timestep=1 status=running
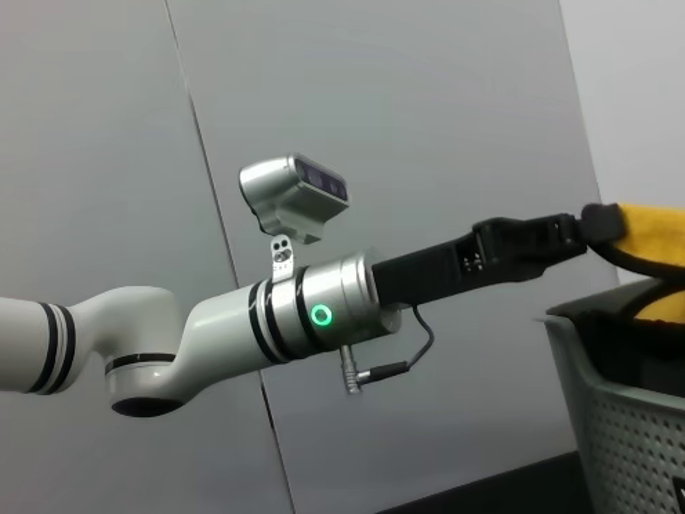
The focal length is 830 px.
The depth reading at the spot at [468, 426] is thirty-four inches.
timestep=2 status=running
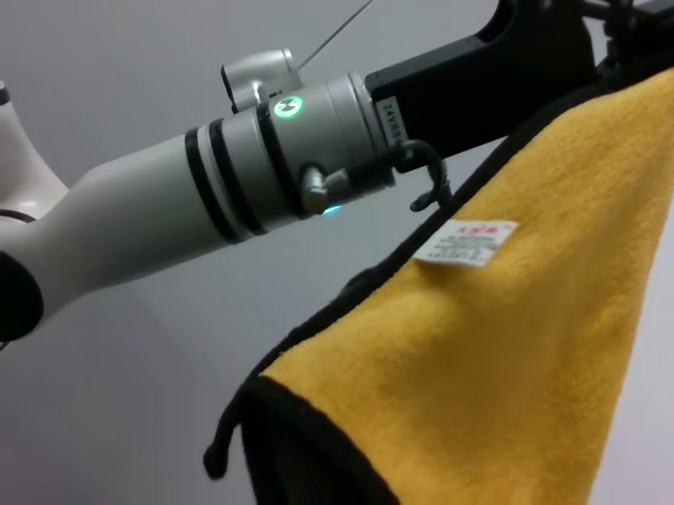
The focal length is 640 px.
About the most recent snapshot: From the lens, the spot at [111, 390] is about twenty-four inches away.
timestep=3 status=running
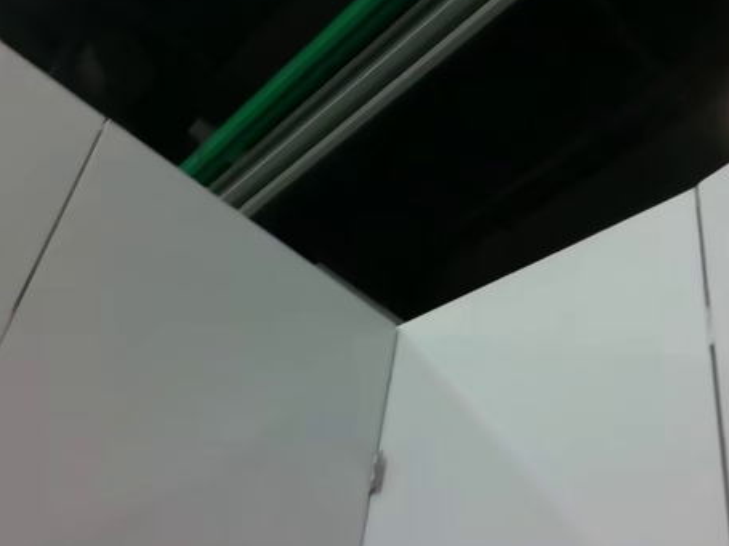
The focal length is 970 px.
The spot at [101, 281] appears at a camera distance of thirty-five inches.
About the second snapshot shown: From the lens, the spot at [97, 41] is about twenty-two inches away.
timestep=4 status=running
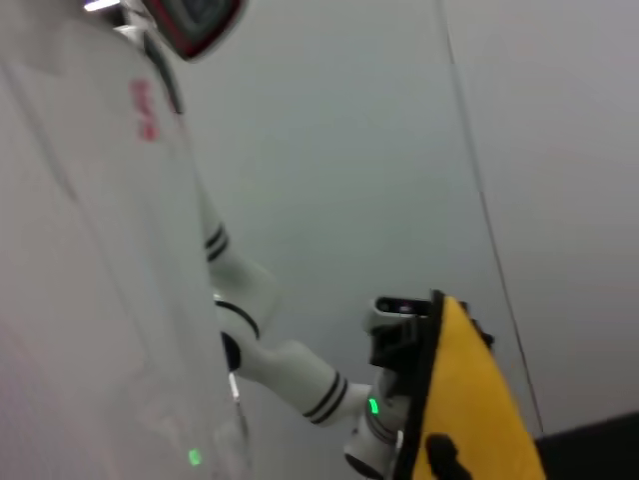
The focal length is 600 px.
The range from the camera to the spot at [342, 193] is thirty-two inches.
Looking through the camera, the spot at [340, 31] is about thirty-one inches away.
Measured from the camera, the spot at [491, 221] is thirty-three inches away.
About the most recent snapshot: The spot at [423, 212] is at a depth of thirty-three inches.
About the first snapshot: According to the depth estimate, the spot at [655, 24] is twenty-nine inches from the camera.
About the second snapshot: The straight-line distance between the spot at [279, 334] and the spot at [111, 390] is seven inches.
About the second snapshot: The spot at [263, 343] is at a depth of twenty-six inches.
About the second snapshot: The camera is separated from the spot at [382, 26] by twenty-six inches.
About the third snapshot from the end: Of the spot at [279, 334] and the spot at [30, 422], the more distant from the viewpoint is the spot at [279, 334].
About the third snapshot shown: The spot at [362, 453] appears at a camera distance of forty inches.
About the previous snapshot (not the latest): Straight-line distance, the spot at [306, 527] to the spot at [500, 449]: eight inches.
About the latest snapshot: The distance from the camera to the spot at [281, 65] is thirty-two inches.
